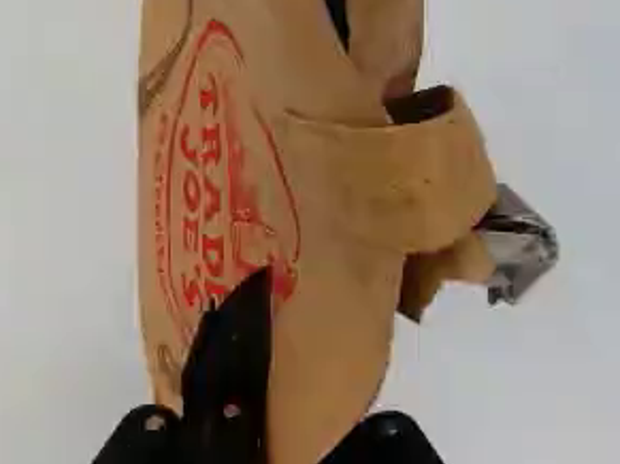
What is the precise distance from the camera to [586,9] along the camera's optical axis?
101.2 cm

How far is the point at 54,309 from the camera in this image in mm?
821

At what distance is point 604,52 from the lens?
99.9 cm

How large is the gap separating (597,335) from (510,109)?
0.419 metres

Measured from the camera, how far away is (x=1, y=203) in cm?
84.1

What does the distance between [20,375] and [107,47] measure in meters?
0.598

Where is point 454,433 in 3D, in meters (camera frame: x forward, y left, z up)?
(0.853, -0.228, -0.326)

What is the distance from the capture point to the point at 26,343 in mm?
807

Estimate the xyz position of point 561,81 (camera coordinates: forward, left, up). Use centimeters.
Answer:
(98.0, -46.3, 27.9)

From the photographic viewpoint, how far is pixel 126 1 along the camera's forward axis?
93.1 centimetres

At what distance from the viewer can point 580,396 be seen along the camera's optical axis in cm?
88.3

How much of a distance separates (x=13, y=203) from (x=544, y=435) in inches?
38.19

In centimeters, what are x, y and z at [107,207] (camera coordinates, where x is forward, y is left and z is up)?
(86.0, 35.7, 4.1)

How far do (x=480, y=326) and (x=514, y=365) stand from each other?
8.1cm

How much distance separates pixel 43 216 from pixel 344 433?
0.858 metres

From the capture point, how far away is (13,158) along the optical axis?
857 millimetres

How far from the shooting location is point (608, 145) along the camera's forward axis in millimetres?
966
